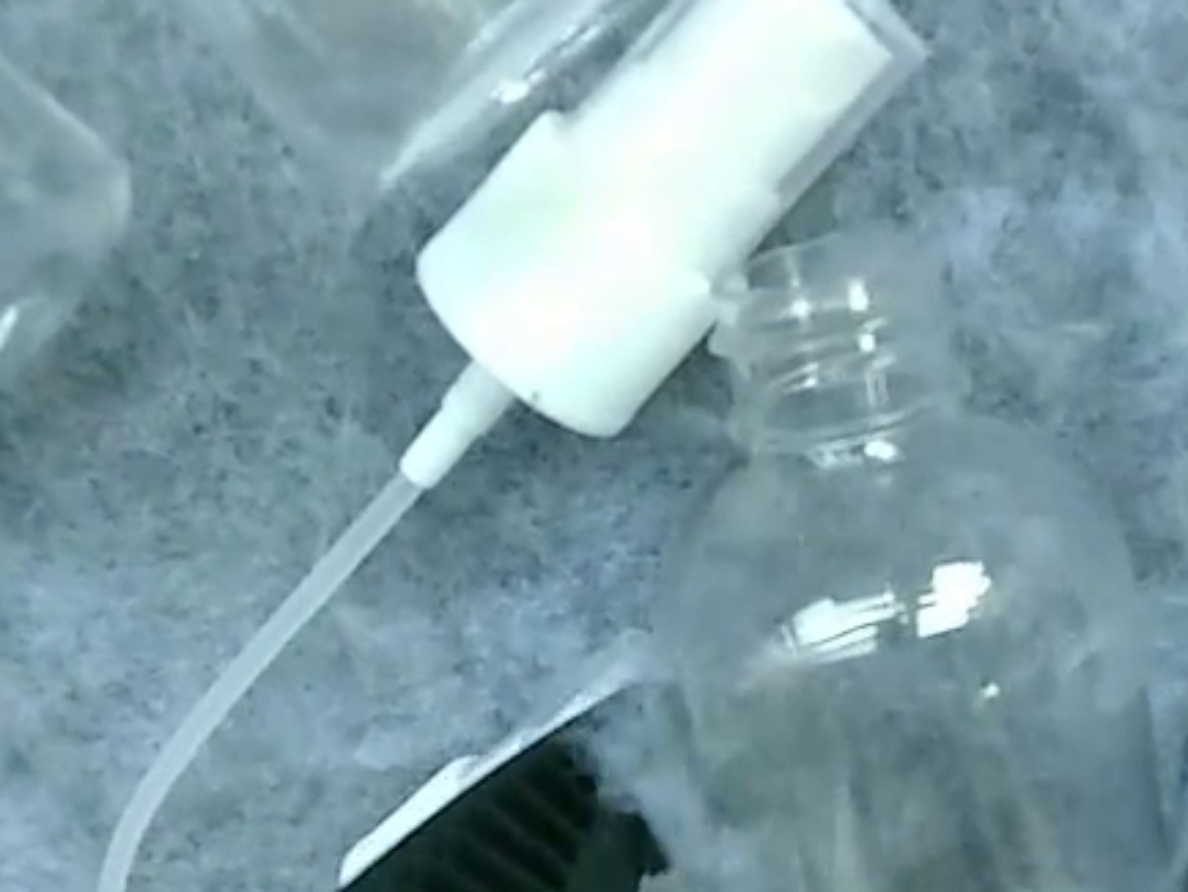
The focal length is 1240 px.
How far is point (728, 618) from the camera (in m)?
0.115
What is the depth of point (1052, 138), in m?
0.105
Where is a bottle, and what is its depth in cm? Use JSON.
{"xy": [901, 624], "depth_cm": 10.9}
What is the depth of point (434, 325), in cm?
11.7
